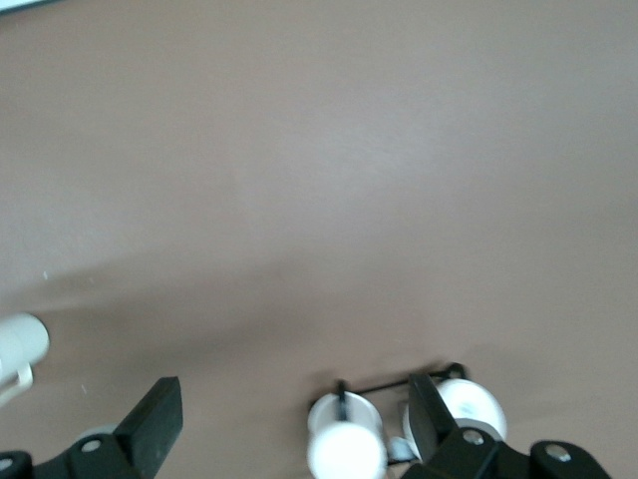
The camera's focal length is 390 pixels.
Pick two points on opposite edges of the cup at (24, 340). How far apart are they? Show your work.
True span ≈ 12.0 cm
Edge pixels: (24, 313), (24, 390)
Span in the image = 390 - 313 = 77 px
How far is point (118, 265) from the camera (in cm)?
56.8
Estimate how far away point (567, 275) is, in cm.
57.7
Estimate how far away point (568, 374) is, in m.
0.594
